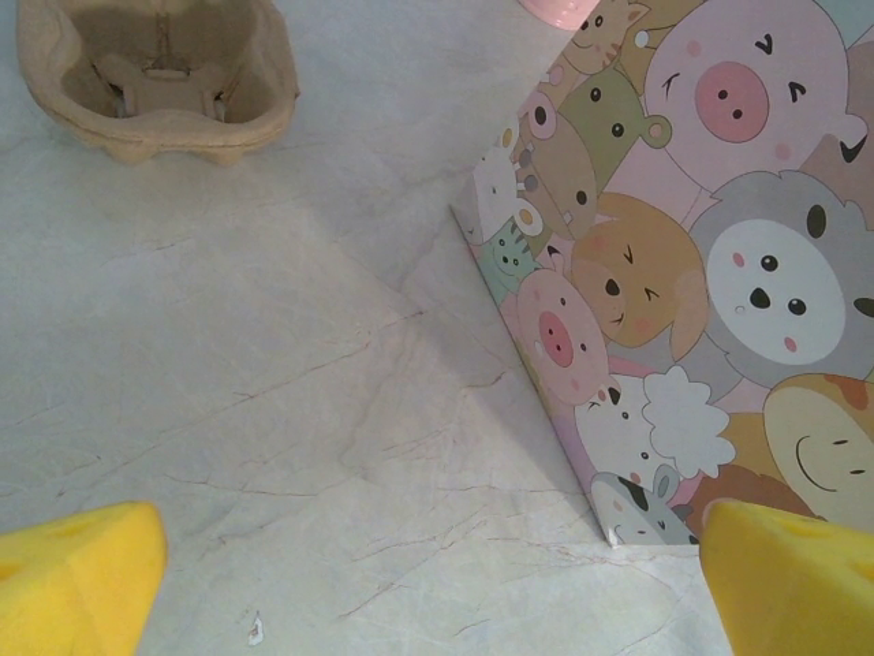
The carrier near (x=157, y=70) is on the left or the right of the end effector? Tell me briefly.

Going by the photo, left.

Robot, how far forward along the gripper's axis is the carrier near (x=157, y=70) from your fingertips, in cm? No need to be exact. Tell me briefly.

About 23 cm along the axis.

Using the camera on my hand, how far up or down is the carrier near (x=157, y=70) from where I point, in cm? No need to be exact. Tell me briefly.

Go 7 cm up.

